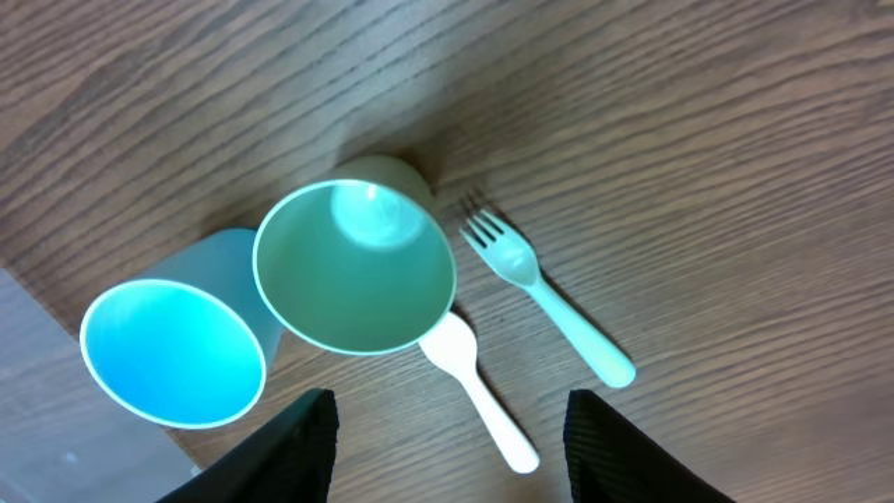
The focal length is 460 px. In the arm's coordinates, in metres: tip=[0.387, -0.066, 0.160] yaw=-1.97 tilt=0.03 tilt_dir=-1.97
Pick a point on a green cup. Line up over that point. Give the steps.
Green cup: pixel (352, 259)
Spot straight below the gripper: (434, 198)
Error right in the image ~ -0.044 m
Error up in the image ~ -0.035 m
Image right, in the arm's axes = (cos(yaw), sin(yaw)) = (cos(-1.97), sin(-1.97)) = (-0.389, -0.921)
Image up, in the arm's axes = (-sin(yaw), cos(yaw)) = (0.921, -0.389)
Move = error right * image right + error up * image up = -0.044 * (-0.389, -0.921) + (-0.035) * (0.921, -0.389) = (-0.015, 0.054) m
Goal = tip + move = (0.387, -0.066) + (-0.015, 0.054) = (0.372, -0.012) m
Length of the move = sqrt((-0.015)**2 + 0.054**2) = 0.056 m
Lined up to begin with (within 0.02 m)? 0.056 >= 0.02, so no
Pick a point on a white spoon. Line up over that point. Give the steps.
White spoon: pixel (449, 344)
Spot straight below the gripper: (434, 198)
Error right in the image ~ 0.008 m
Error up in the image ~ -0.094 m
Image right, in the arm's axes = (cos(yaw), sin(yaw)) = (cos(-1.97), sin(-1.97)) = (-0.389, -0.921)
Image up, in the arm's axes = (-sin(yaw), cos(yaw)) = (0.921, -0.389)
Move = error right * image right + error up * image up = 0.008 * (-0.389, -0.921) + (-0.094) * (0.921, -0.389) = (-0.090, 0.029) m
Goal = tip + move = (0.387, -0.066) + (-0.090, 0.029) = (0.297, -0.037) m
Length of the move = sqrt((-0.090)**2 + 0.029**2) = 0.095 m
Lined up to begin with (within 0.02 m)? 0.095 >= 0.02, so no
